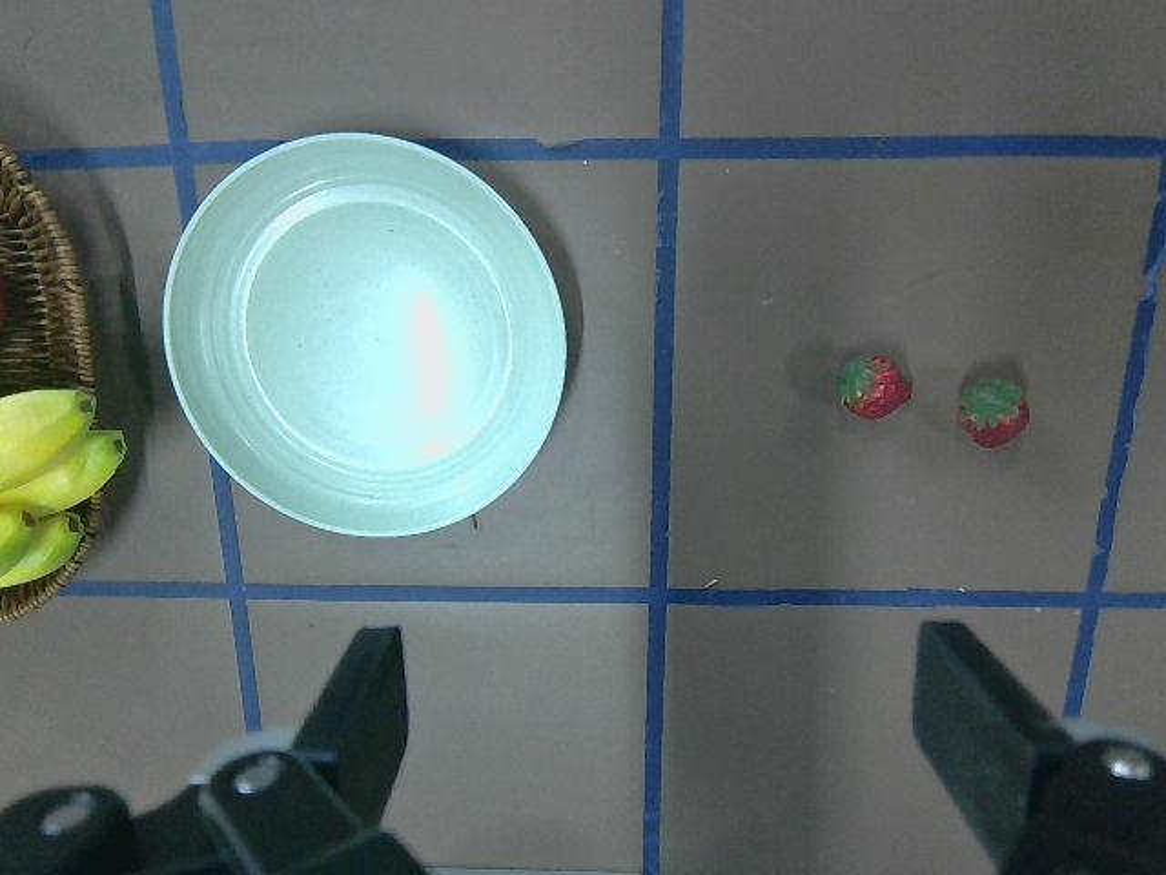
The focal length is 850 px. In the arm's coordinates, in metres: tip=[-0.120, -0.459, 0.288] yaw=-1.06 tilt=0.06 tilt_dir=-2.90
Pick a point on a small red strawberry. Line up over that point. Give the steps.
Small red strawberry: pixel (871, 383)
Spot straight below the gripper: (641, 363)
Error right in the picture ≈ 0.111 m
Error up in the picture ≈ -0.007 m
Picture right, in the arm's axes = (cos(yaw), sin(yaw)) = (cos(-1.06), sin(-1.06)) = (0.489, -0.872)
Picture up, in the arm's axes = (-sin(yaw), cos(yaw)) = (0.872, 0.489)
Move = error right * picture right + error up * picture up = 0.111 * (0.489, -0.872) + (-0.007) * (0.872, 0.489) = (0.048, -0.100) m
Target = tip + move = (-0.120, -0.459) + (0.048, -0.100) = (-0.072, -0.559) m
Distance to move = sqrt(0.048^2 + (-0.100)^2) = 0.111 m
Lined up already (within 0.02 m)? 0.111 >= 0.02, so no
